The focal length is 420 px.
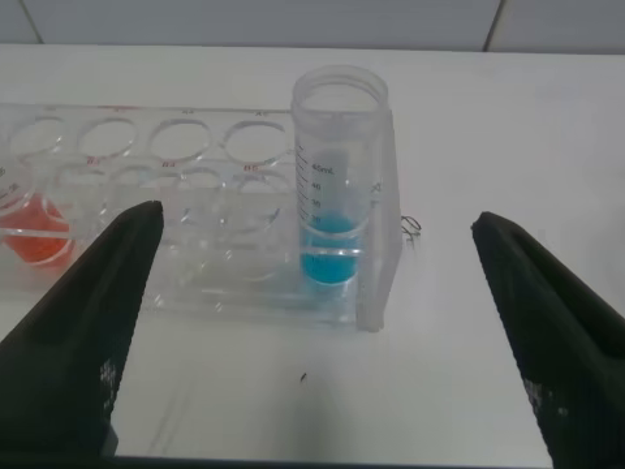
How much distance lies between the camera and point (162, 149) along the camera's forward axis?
11.48 inches

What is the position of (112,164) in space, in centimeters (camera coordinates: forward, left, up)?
(23.0, 11.2, 3.9)

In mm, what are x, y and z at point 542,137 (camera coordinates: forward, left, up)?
(305, -159, 67)

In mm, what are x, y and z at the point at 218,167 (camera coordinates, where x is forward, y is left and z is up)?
(268, 61, 43)

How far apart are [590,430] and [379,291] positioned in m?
0.154

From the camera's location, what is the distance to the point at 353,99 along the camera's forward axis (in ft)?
0.451

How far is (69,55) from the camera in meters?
0.369

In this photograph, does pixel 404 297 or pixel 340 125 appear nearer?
pixel 340 125

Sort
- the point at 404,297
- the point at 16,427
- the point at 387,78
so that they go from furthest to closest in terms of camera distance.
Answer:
1. the point at 387,78
2. the point at 404,297
3. the point at 16,427

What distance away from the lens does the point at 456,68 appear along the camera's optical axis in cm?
35.3

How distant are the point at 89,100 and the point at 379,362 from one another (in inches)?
11.85

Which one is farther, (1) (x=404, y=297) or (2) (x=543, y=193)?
(2) (x=543, y=193)

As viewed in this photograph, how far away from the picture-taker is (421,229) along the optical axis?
256 mm

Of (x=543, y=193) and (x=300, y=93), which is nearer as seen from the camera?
(x=300, y=93)

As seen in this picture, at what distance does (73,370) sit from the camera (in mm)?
69

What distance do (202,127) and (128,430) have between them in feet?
0.683

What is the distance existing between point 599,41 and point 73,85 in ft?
1.427

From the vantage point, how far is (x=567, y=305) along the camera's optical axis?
8.8 cm

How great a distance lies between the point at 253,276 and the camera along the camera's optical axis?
0.754ft

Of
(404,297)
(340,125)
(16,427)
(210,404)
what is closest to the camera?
(16,427)

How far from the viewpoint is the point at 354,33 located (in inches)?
14.21

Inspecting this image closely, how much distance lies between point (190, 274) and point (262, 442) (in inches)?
3.73

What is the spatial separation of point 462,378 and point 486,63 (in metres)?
0.269
